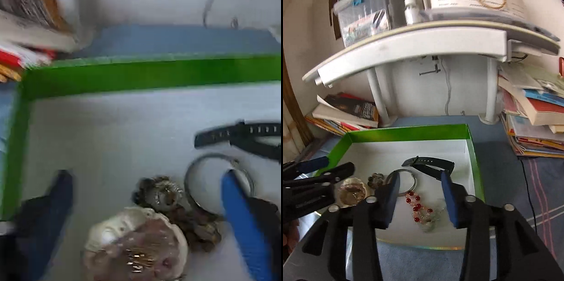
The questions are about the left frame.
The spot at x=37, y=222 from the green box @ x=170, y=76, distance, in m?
I'd say 0.171 m.
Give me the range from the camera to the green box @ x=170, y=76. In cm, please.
The green box @ x=170, y=76 sits about 22.6 cm away.
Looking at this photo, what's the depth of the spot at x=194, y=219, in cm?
It's about 19.9 cm away.
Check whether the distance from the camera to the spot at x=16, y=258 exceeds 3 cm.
Yes.
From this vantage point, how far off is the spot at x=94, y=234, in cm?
Approximately 16.1 cm.
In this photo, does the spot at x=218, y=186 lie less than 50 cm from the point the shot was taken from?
Yes.
